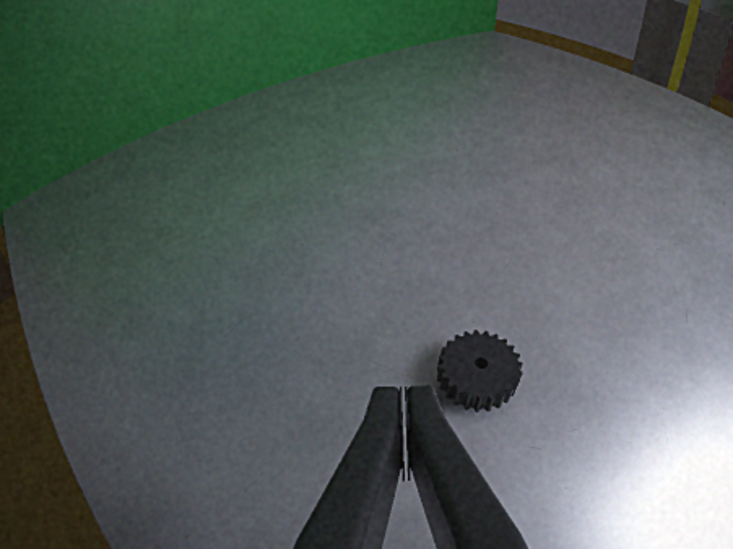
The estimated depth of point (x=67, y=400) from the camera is 25.4 centimetres.
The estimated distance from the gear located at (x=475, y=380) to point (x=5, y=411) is 139.1 centimetres.
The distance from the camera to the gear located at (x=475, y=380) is 24.6 centimetres.
